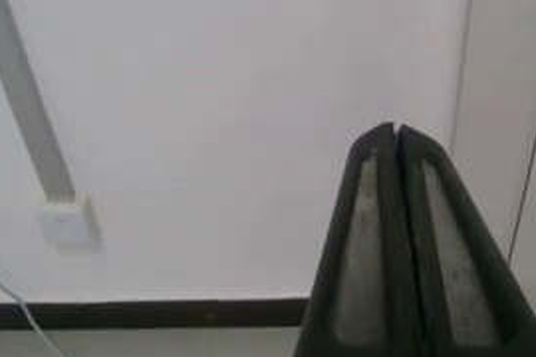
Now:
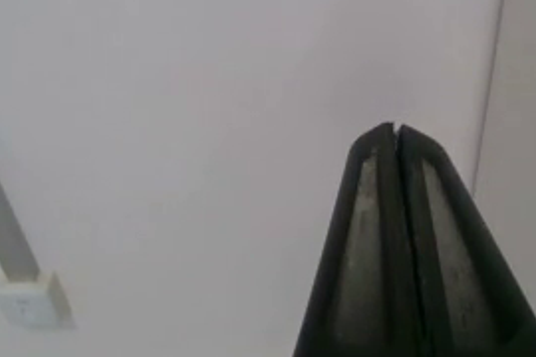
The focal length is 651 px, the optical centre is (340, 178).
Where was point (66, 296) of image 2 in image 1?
[97, 217]
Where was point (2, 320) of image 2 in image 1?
[41, 241]
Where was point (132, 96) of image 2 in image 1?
[163, 30]
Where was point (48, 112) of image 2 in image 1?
[91, 44]
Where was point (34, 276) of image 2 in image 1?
[71, 197]
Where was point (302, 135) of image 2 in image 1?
[308, 68]
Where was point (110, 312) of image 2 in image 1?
[136, 234]
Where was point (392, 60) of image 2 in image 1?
[384, 0]
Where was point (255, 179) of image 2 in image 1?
[266, 108]
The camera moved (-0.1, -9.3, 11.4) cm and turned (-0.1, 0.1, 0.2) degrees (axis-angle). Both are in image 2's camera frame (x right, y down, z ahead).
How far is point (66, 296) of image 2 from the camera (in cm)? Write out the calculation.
In image 1: (97, 217)
Lens distortion: small
Without the rotation = (97, 217) rotated by (0.1, -0.1, -0.2) degrees = (96, 217)
Shift in y = 217 - 296 = -79 px
Pixels from centre = 217 - 178 = 39 px
Depth = (focal length · move down - pixels from centre · move ahead) / shift = (651 · (-9.3) - 39 · 11.4) / (-79) = (-6054.3 - 444.6) / (-79) = -6498.9 / (-79) = 82.3 cm
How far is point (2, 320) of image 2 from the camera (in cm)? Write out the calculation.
In image 1: (41, 241)
Lens distortion: small
Without the rotation = (41, 241) rotated by (0.1, -0.1, -0.2) degrees = (40, 241)
Shift in y = 241 - 320 = -79 px
Pixels from centre = 241 - 178 = 63 px
Depth = (focal length · move down - pixels from centre · move ahead) / shift = (651 · (-9.3) - 63 · 11.4) / (-79) = (-6054.3 - 718.2) / (-79) = -6772.5 / (-79) = 85.7 cm
